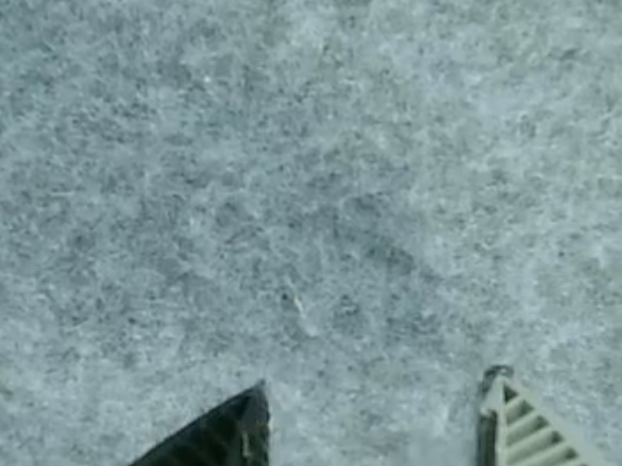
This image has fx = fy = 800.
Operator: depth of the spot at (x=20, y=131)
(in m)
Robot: 0.141
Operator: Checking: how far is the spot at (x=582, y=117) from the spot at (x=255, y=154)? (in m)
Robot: 0.054
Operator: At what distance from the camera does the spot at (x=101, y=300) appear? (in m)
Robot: 0.141
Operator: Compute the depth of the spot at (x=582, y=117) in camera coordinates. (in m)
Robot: 0.133
